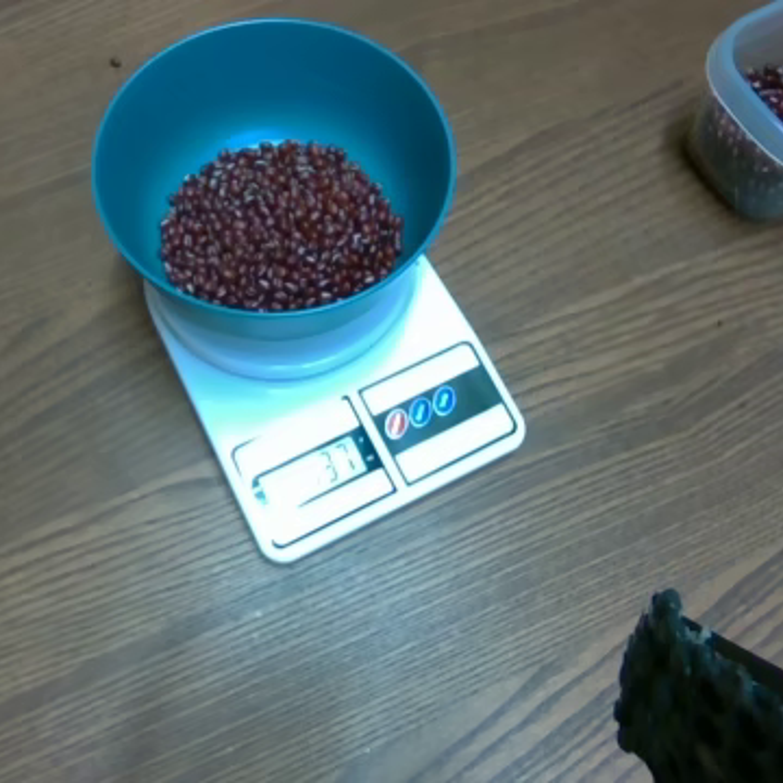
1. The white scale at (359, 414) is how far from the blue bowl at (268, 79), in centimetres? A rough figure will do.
About 19 centimetres, straight-line.
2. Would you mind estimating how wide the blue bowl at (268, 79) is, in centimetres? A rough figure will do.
The blue bowl at (268, 79): about 16 centimetres.
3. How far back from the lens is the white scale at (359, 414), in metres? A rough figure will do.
Maybe 0.37 metres.
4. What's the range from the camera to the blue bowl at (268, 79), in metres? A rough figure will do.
It's roughly 0.38 metres from the lens.
